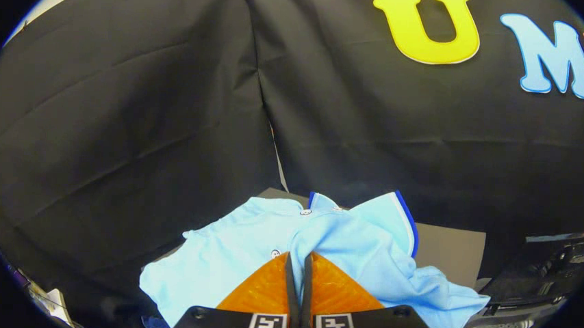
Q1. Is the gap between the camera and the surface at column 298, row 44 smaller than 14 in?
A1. No

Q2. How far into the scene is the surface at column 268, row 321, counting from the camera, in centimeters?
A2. The surface at column 268, row 321 has a depth from the camera of 6.1 cm.

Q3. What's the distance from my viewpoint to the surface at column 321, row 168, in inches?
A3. The surface at column 321, row 168 lies at roughly 33.3 in from the camera.

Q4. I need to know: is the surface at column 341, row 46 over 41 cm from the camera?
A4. Yes

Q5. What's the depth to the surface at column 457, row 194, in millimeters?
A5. The surface at column 457, row 194 is at a depth of 598 mm.

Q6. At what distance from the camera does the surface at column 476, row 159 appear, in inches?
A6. In camera coordinates, the surface at column 476, row 159 has a depth of 20.4 in.

